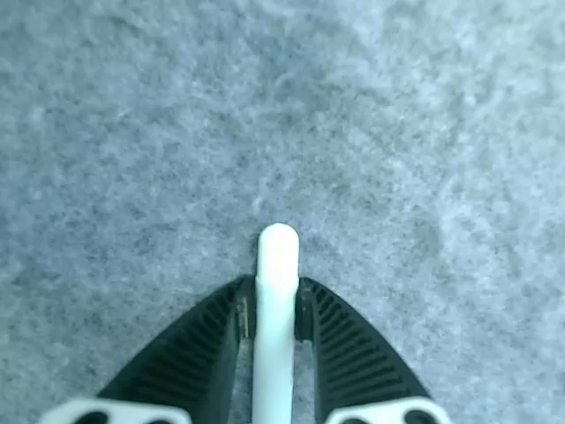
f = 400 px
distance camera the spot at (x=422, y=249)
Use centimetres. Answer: 14.4 centimetres.
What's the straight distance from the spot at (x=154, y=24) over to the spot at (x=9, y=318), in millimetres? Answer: 107 millimetres.
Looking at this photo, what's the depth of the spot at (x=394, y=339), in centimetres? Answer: 14.6 centimetres.
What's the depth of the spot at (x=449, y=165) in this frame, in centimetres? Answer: 14.3 centimetres.
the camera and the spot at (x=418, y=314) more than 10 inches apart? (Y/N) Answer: N.
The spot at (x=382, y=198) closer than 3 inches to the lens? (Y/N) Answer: N.
